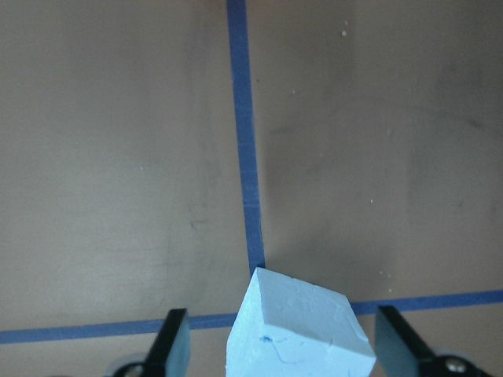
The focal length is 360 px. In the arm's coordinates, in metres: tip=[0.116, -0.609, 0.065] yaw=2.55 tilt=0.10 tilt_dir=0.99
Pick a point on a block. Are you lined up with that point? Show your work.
Block: pixel (298, 334)
Spot straight below the gripper: (272, 261)
Offset right in the picture ≈ 0.009 m
Offset up in the picture ≈ -0.013 m
Picture right, in the arm's axes = (cos(yaw), sin(yaw)) = (cos(2.55), sin(2.55)) = (-0.830, 0.558)
Picture up, in the arm's axes = (-sin(yaw), cos(yaw)) = (-0.558, -0.830)
Move = offset right × picture right + offset up × picture up = 0.009 × (-0.830, 0.558) + (-0.013) × (-0.558, -0.830) = (0.000, 0.016) m
Goal = tip + move = (0.116, -0.609) + (0.000, 0.016) = (0.116, -0.593) m
Distance to move = √(0.000² + 0.016²) = 0.016 m
Lined up (within 0.02 m)? 0.016 < 0.02, so yes
